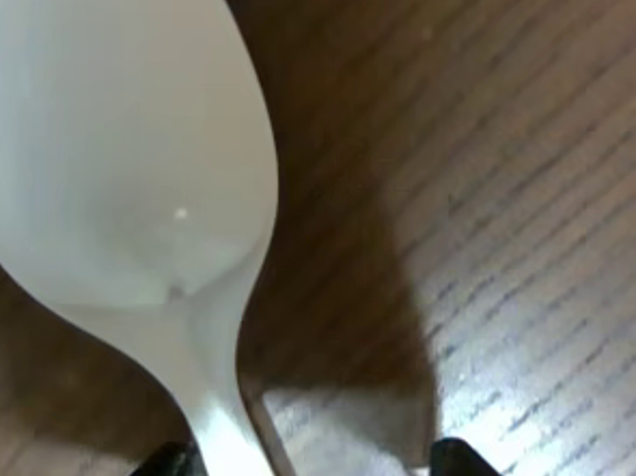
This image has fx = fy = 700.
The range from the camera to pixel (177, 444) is 9.4 cm.
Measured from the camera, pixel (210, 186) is 8.3 cm away.
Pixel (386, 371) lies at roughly 9.7 cm from the camera.
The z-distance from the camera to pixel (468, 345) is 9.6 cm.
